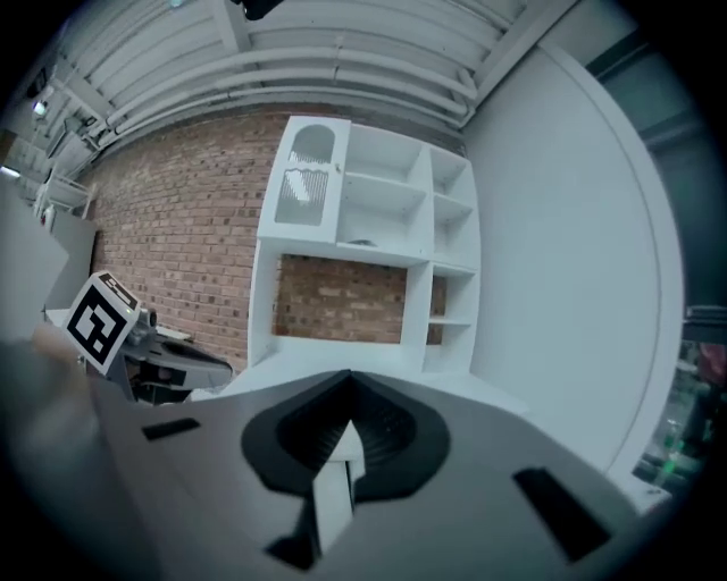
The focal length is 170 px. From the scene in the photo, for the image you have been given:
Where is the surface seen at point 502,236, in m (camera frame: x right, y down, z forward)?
(0.877, -0.318, 0.836)

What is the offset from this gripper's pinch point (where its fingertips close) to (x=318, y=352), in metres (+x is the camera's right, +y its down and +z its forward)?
(-0.191, 0.265, 0.708)

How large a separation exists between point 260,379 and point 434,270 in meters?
0.863

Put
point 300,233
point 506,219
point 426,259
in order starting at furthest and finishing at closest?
point 506,219 → point 426,259 → point 300,233

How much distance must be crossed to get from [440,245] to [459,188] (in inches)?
14.18

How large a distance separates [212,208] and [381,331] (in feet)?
4.108

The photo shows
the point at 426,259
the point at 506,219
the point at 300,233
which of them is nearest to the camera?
the point at 300,233

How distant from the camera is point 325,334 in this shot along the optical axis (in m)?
0.897

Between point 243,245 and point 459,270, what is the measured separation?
111.8 cm

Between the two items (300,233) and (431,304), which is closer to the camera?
(300,233)

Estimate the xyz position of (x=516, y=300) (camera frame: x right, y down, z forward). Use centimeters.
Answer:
(85.5, 6.1, 73.3)

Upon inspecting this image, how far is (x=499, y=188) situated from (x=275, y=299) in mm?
1526

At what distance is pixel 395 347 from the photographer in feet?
2.882

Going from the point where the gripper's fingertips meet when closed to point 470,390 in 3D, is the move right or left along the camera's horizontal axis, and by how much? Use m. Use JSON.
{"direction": "right", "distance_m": 0.435}

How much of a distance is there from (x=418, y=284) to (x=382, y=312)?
282 millimetres

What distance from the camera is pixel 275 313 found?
857mm

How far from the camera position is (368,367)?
73.3 cm

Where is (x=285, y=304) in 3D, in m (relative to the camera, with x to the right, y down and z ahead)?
(-0.386, 0.084, 0.867)

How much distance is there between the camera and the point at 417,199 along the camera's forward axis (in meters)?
0.745

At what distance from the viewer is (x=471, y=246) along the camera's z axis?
0.760 m

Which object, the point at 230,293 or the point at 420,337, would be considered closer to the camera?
the point at 420,337

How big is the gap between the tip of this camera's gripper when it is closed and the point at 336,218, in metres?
0.592

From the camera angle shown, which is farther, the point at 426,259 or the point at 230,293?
the point at 230,293

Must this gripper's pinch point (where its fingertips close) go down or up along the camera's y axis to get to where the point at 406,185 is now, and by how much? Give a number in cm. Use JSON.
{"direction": "up", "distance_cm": 51.0}

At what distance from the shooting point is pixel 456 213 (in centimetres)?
81.4

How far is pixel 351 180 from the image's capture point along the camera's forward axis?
2.184 ft

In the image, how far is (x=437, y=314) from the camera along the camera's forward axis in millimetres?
989
